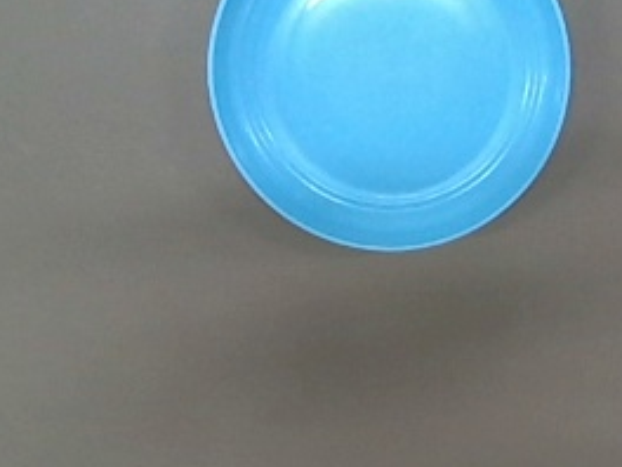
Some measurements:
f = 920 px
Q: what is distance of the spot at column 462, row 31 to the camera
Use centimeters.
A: 50.1 centimeters
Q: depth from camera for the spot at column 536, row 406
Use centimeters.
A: 56.3 centimeters
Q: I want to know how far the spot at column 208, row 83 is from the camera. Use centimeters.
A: 52.8 centimeters
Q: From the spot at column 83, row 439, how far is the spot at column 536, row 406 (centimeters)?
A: 28.4 centimeters
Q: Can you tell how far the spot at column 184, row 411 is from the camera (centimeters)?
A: 58.1 centimeters
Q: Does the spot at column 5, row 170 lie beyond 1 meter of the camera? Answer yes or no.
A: no
